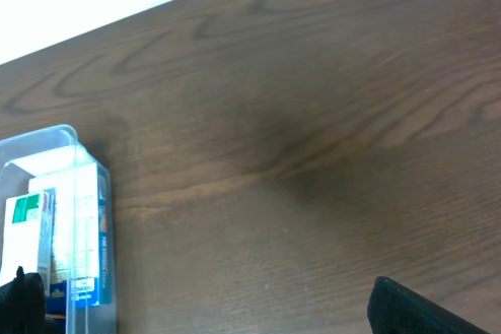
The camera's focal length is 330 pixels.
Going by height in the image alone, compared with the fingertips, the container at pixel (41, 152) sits higher.
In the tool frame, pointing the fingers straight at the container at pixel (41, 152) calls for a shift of 20.0 centimetres to the left and 6.1 centimetres down.
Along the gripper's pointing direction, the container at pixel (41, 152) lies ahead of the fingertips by 29.8 centimetres.
